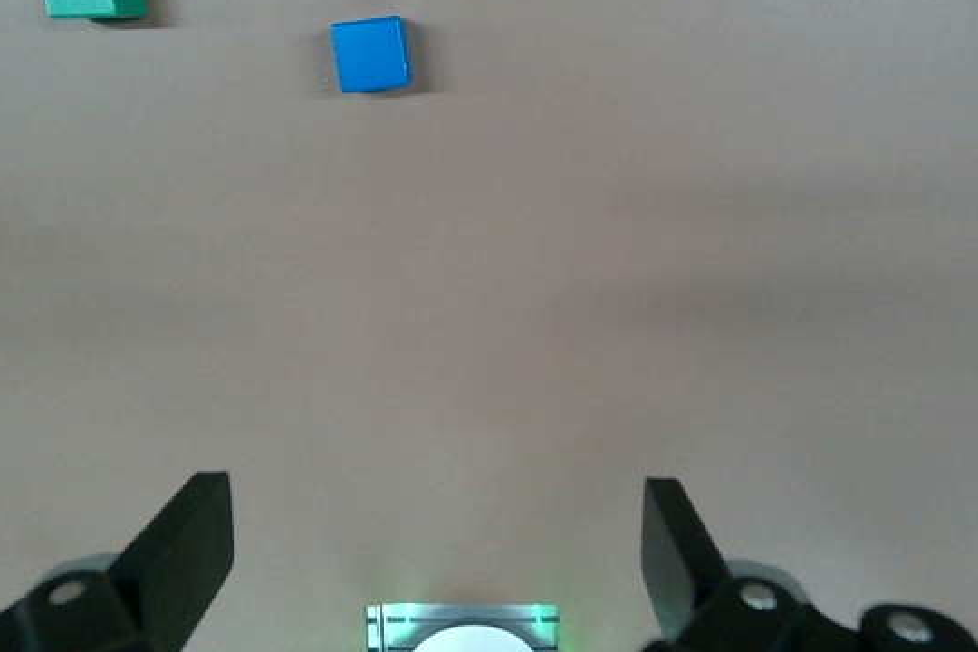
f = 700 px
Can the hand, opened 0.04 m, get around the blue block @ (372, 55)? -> No.
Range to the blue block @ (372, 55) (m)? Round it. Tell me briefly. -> I'd estimate 0.50 m.
